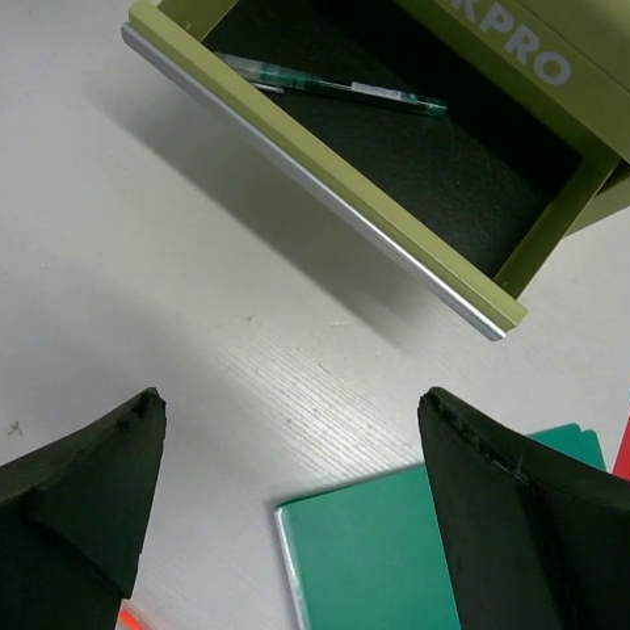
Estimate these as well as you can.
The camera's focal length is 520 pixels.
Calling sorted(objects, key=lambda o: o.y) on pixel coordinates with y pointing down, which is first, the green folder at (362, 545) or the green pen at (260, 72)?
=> the green pen
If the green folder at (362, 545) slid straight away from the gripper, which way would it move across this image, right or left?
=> right
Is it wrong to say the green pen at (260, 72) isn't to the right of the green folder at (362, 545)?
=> no
